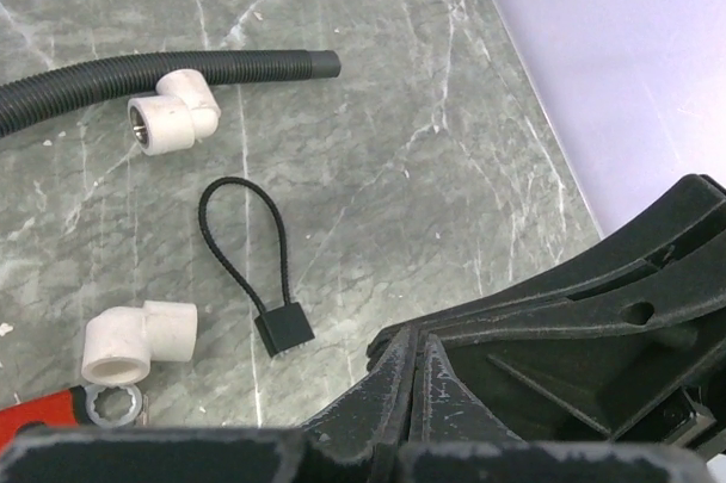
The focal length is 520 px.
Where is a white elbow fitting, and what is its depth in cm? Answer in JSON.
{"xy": [135, 336], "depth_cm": 29.6}
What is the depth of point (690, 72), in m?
0.58
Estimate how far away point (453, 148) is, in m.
0.55
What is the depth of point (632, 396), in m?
0.16
